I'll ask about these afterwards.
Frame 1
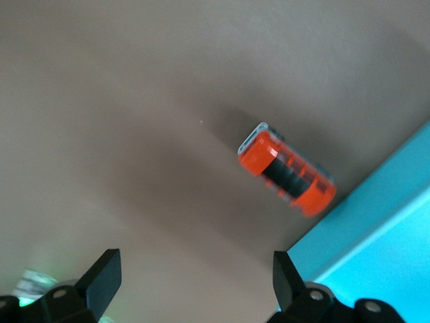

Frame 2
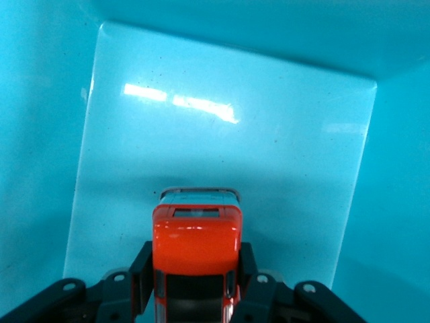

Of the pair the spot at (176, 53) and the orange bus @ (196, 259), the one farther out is the spot at (176, 53).
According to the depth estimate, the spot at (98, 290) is 0.112 m from the camera.
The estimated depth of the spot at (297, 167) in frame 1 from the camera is 0.285 m.
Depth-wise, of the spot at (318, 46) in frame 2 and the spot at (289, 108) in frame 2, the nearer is the spot at (318, 46) in frame 2.
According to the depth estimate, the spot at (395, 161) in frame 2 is 0.184 m from the camera.
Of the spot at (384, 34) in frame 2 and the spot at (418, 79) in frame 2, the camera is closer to the spot at (384, 34) in frame 2.
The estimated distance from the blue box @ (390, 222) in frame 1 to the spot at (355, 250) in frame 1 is 0.037 m.
